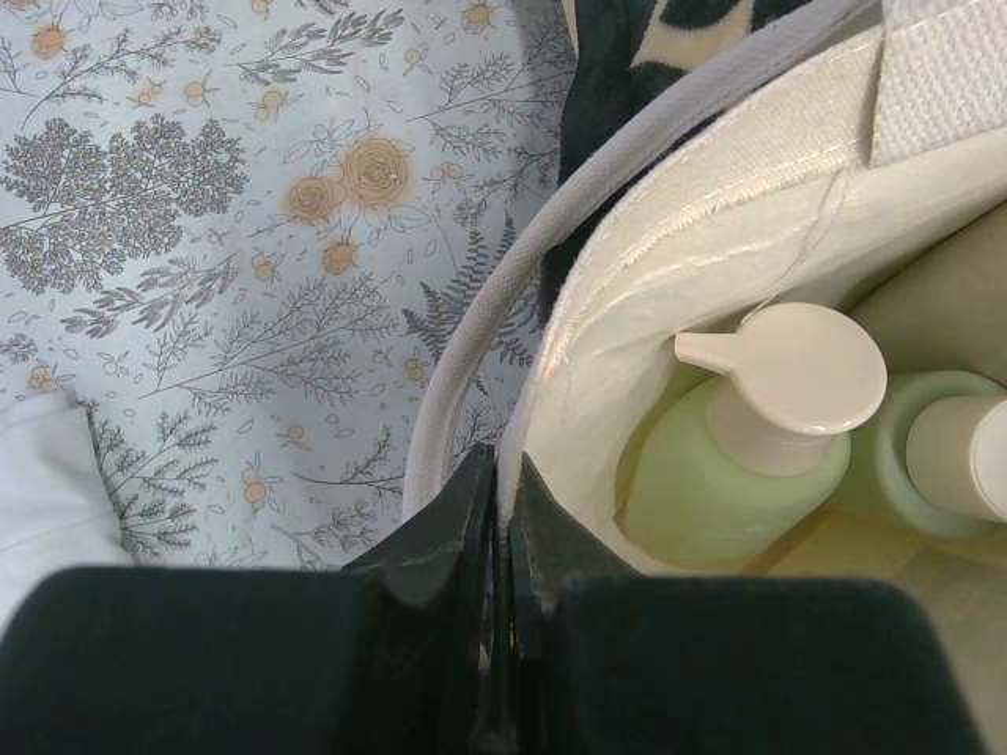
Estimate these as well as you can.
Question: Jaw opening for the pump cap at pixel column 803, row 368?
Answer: The true width of the pump cap at pixel column 803, row 368 is 5.7 cm.

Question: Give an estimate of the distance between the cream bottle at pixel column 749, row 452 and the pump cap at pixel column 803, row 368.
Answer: The distance separating the cream bottle at pixel column 749, row 452 and the pump cap at pixel column 803, row 368 is roughly 3.8 cm.

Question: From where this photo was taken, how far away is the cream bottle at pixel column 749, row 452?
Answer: The distance between the lens and the cream bottle at pixel column 749, row 452 is 21.5 cm.

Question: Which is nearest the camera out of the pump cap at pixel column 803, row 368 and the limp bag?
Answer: Of the pump cap at pixel column 803, row 368 and the limp bag, the one in front from the camera's view is the limp bag.

